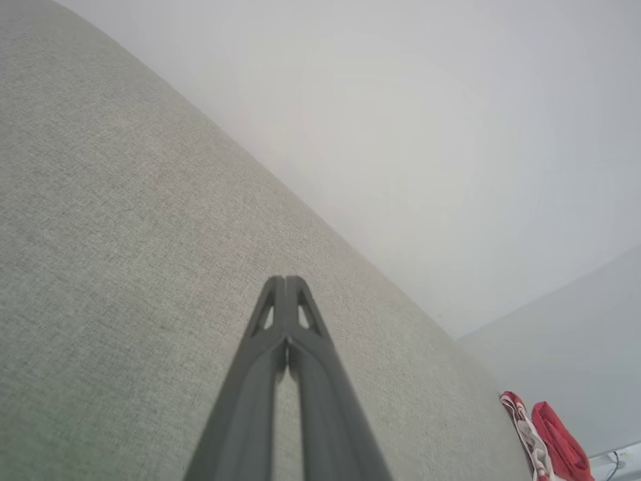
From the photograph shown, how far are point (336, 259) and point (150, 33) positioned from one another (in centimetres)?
47.5

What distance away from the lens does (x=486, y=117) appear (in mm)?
562

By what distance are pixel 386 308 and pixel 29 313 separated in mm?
309

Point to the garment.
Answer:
(547, 441)

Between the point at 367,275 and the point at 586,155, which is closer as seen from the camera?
the point at 367,275

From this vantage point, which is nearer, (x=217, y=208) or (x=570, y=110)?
(x=217, y=208)

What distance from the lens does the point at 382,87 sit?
1.768 ft

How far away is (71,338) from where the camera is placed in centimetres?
14.5

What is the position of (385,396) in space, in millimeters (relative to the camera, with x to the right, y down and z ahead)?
(53, 129, 278)

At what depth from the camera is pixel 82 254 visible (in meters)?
0.17

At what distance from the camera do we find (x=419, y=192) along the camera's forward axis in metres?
0.66

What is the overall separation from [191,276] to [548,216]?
71.4cm

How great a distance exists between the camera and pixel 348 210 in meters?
0.68

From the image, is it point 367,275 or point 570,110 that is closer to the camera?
point 367,275

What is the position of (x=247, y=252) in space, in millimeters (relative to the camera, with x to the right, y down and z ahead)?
(-58, 10, 257)

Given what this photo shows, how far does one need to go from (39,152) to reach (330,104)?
0.45m

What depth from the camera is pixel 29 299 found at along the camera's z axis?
14.0cm

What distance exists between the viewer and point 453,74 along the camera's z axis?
0.52m
